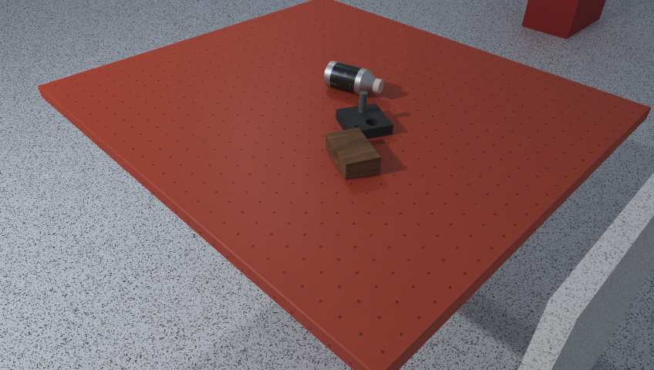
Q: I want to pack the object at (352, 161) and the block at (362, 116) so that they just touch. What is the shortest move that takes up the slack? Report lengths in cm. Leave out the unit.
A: 0.6
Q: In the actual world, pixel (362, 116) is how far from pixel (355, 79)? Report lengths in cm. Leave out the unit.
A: 11.8
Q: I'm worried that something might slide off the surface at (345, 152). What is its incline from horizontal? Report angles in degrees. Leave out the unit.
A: 0
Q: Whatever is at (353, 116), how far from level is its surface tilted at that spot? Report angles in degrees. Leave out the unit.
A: 0
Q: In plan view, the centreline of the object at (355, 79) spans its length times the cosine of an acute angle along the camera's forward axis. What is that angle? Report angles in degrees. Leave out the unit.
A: 62
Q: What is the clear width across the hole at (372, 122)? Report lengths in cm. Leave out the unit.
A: 2.5
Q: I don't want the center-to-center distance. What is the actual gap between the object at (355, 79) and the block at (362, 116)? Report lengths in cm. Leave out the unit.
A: 4.7
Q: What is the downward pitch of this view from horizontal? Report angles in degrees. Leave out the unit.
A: 38
